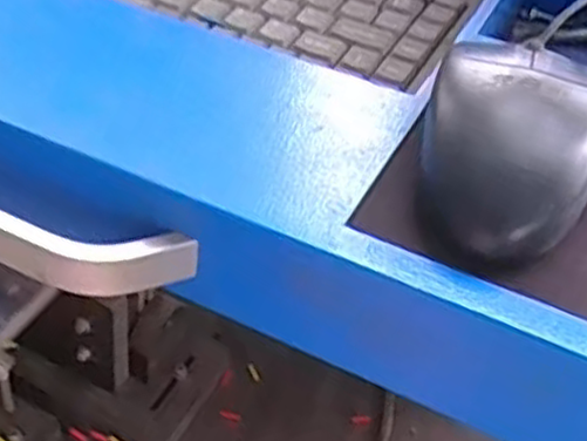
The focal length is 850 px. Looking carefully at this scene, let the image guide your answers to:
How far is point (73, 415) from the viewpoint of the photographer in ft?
2.041

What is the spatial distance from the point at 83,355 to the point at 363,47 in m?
0.323

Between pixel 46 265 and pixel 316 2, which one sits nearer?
pixel 46 265

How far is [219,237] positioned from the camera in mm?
285

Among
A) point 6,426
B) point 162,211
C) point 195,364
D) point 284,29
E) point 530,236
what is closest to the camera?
point 530,236

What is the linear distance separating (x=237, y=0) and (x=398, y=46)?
83mm

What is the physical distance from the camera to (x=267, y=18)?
0.403 m

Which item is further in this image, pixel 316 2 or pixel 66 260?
pixel 316 2

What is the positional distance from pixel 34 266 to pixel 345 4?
214 mm

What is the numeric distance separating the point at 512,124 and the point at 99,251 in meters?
0.138

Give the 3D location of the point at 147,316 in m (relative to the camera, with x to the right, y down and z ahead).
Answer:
(-0.110, 0.072, 0.639)

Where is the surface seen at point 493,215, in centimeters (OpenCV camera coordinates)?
(6.1, -0.2, 26.2)

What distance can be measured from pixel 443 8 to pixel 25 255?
243 mm

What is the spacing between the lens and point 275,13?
1.333 ft

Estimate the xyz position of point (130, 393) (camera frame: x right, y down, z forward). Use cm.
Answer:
(-12.1, 12.8, 63.3)

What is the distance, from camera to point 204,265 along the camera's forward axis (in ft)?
0.946

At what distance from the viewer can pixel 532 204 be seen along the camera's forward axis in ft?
0.857

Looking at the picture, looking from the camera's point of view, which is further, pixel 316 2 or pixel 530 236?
pixel 316 2

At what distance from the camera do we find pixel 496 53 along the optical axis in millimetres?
295

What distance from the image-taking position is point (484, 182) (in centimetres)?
26.4

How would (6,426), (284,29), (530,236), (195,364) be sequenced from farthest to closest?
1. (195,364)
2. (6,426)
3. (284,29)
4. (530,236)

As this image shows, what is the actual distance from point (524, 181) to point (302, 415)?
0.429 metres

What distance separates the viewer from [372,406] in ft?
2.182
